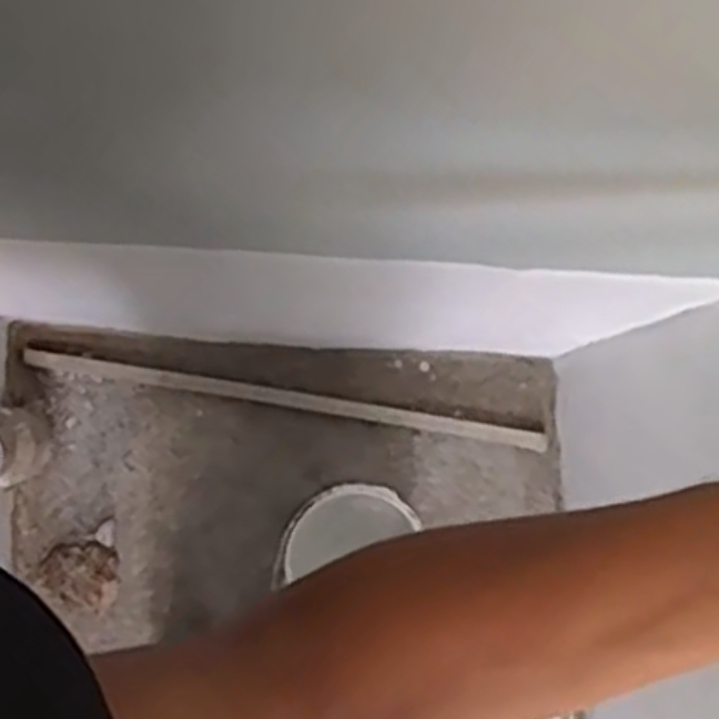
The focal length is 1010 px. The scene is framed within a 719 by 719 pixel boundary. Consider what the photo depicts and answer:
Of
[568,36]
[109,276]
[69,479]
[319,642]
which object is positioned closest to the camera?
[319,642]

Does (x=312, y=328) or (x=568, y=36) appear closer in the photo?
(x=568, y=36)

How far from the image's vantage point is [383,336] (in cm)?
145.9

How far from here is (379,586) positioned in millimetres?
395

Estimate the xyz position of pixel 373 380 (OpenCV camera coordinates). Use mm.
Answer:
(19, 27, 1538)

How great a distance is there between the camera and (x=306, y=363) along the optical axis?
59.95 inches

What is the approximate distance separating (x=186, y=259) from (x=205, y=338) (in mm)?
167

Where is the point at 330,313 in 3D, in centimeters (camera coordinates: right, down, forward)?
(-4.2, -6.8, 143.8)

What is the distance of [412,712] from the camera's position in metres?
0.403

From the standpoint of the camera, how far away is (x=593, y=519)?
0.413 meters

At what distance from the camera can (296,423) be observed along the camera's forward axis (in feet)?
5.011

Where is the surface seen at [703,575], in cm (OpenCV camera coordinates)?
(12.6, 7.7, 39.7)

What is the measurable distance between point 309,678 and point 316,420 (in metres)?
1.151

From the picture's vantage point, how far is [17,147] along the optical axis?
0.521 meters

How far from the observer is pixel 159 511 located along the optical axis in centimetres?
151.8

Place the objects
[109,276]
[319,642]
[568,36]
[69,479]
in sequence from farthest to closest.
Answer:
[69,479], [109,276], [568,36], [319,642]

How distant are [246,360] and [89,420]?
0.816ft

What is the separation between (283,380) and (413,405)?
198 millimetres

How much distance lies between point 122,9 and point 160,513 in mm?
1146

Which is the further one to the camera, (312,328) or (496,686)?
(312,328)

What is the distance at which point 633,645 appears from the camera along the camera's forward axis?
0.398 meters

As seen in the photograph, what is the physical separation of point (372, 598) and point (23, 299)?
100.2cm

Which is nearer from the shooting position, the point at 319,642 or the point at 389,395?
the point at 319,642
